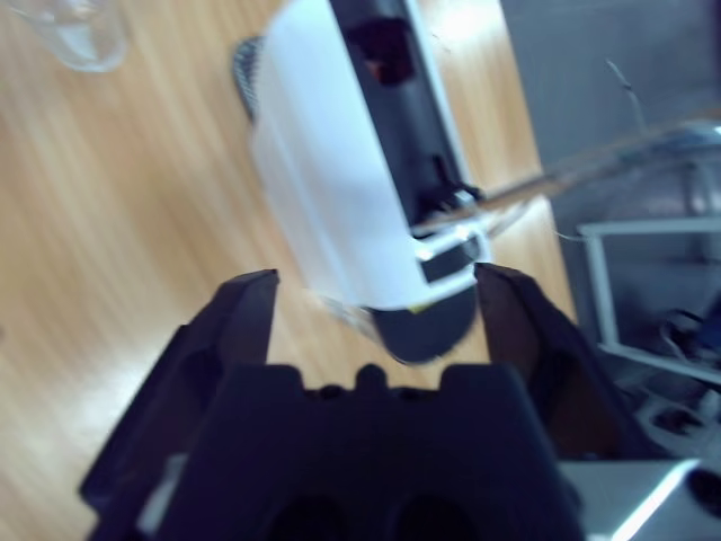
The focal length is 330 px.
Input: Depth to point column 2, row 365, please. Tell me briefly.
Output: Measured from the camera, point column 2, row 365 is 0.290 meters away.
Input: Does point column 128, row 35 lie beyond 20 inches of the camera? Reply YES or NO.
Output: NO.
